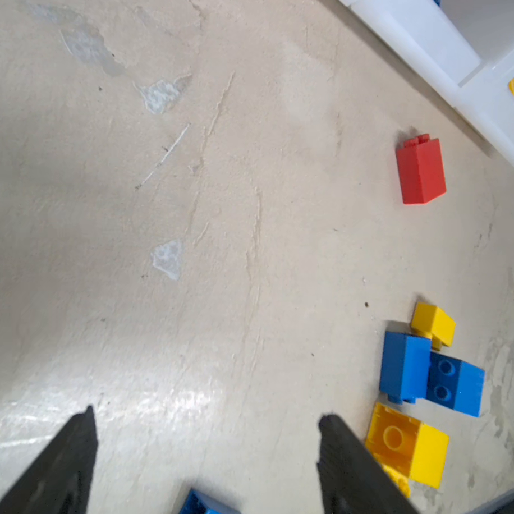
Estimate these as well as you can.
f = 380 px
Query: Using the wrist camera's axes, express the position of the blue brick at (404,362) relative to the blue lego at (457,379) as left/right, up/down and forward/back distances.
Result: left: 1.5 inches, up: 0.5 inches and back: 0.2 inches
Query: Please say whether the blue lego at (457,379) is narrow enough for gripper fingers that open to 0.99 inches.
Result: no
Query: Is the blue brick at (404,362) narrow enough to fit between gripper fingers that open to 0.62 inches?
Result: no
